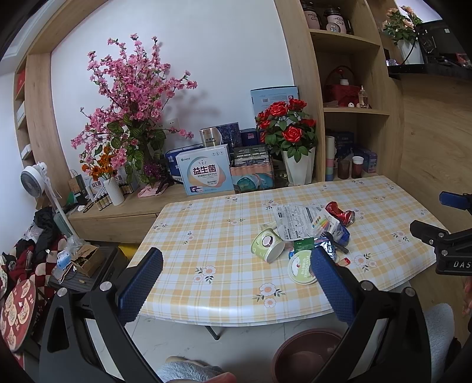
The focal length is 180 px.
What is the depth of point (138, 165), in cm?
109.1
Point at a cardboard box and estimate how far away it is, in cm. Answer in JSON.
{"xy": [96, 257], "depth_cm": 77.9}
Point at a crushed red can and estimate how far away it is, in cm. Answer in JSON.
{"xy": [346, 217], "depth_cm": 48.7}
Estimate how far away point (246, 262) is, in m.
0.482
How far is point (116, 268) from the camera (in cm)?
88.5
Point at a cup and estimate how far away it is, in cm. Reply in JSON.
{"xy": [268, 245], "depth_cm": 43.6}
